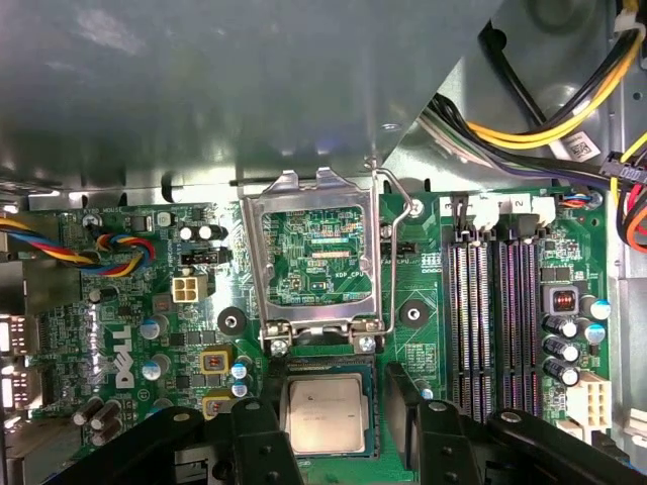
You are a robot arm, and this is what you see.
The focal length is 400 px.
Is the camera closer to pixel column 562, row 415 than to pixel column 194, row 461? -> No
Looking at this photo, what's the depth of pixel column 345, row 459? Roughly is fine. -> 17 centimeters
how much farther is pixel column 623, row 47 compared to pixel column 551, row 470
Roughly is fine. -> 3 centimeters
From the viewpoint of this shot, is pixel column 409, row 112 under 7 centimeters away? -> No
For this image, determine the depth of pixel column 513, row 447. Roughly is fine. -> 9 centimeters
